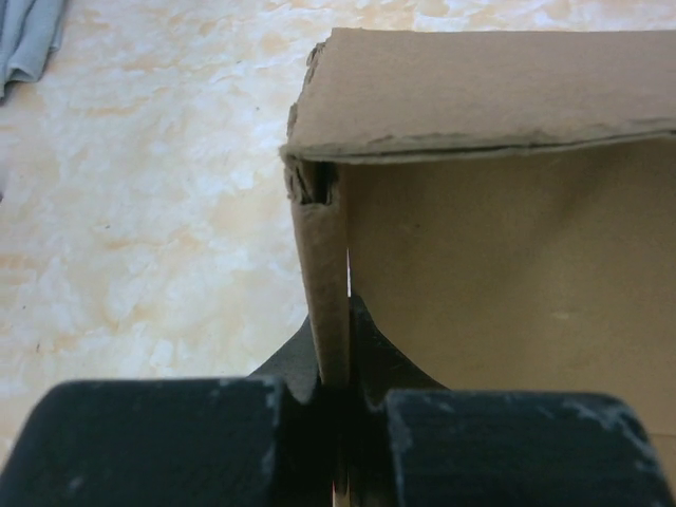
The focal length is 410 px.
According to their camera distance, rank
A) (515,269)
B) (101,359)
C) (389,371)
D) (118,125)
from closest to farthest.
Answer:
(389,371)
(515,269)
(101,359)
(118,125)

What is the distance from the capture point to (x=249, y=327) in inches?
10.00

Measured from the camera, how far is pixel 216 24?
374 mm

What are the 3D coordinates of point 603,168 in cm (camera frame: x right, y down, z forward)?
(11.4, -3.8, 17.9)

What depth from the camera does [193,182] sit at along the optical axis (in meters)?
0.305

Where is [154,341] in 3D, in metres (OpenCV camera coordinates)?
(-0.119, 0.055, 0.259)

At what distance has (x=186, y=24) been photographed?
38.0 cm

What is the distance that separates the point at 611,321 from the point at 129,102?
38.4 centimetres

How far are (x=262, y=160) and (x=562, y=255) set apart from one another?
209mm

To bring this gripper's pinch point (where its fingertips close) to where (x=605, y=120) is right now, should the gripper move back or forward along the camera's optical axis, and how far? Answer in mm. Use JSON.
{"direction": "back", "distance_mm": 82}

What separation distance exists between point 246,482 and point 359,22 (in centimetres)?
38.3

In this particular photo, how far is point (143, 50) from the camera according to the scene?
374mm

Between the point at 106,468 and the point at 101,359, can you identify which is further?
the point at 101,359

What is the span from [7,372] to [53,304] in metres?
0.048

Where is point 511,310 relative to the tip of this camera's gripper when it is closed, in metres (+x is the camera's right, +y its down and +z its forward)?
(0.083, 0.009, 0.055)

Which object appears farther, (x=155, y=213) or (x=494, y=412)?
(x=155, y=213)

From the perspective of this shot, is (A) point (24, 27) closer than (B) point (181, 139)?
No

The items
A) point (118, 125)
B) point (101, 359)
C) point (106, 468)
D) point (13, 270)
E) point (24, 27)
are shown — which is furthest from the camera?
point (24, 27)

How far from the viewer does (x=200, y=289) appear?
26.9 centimetres

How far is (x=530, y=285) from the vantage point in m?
0.198

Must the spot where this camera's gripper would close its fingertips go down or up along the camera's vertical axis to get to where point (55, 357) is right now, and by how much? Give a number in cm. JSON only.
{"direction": "down", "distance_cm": 4.8}

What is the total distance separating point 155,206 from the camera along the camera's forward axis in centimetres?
30.1

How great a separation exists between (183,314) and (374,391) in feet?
0.725

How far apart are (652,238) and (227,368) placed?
0.757 feet

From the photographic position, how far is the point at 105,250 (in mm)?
292

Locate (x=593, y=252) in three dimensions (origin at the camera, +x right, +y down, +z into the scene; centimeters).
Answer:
(11.6, -0.1, 19.0)

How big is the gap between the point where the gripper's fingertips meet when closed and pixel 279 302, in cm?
11.6
